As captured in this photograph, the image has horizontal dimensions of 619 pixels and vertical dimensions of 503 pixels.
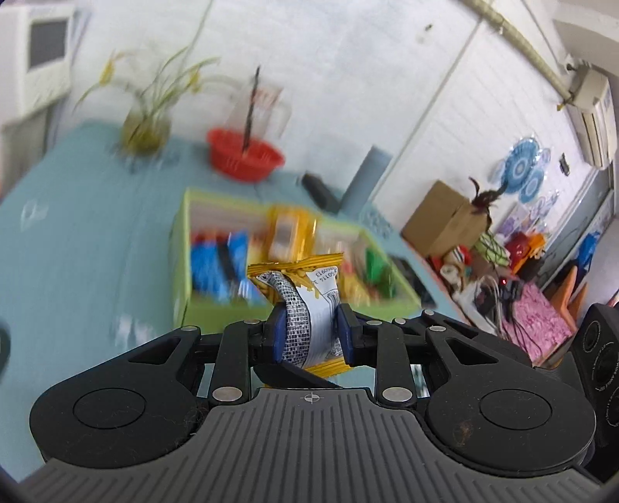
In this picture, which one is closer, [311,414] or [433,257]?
[311,414]

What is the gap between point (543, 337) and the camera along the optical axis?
106.9cm

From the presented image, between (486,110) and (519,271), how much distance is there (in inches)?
52.51

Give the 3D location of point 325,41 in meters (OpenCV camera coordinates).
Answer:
(0.022, -0.496, 0.584)

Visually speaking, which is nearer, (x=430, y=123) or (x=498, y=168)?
(x=430, y=123)

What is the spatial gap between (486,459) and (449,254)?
1065mm

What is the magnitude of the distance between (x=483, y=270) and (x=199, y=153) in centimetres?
99.7

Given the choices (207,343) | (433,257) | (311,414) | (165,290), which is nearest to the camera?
(311,414)

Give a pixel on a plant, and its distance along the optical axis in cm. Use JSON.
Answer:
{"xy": [147, 128], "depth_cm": 46.9}

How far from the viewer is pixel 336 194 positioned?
0.835 metres

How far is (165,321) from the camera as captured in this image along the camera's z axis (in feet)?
0.871

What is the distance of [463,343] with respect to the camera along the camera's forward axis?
0.275ft

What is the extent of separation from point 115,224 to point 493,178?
1.334 m

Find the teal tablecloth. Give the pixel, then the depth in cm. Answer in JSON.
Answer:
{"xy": [77, 240], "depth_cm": 26.9}

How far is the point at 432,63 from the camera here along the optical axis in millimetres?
685

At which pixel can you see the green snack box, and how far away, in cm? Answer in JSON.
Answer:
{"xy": [182, 279], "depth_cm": 22.5}

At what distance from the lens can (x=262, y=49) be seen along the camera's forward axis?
55.8cm

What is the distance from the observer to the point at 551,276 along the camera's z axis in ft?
7.480

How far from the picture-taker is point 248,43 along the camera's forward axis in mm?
538

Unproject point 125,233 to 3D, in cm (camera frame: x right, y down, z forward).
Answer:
(-25.6, -1.3, 32.6)

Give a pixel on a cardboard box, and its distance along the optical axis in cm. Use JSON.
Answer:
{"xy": [445, 221], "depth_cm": 93.5}

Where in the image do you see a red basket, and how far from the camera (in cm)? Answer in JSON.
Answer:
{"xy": [244, 159], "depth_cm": 54.7}
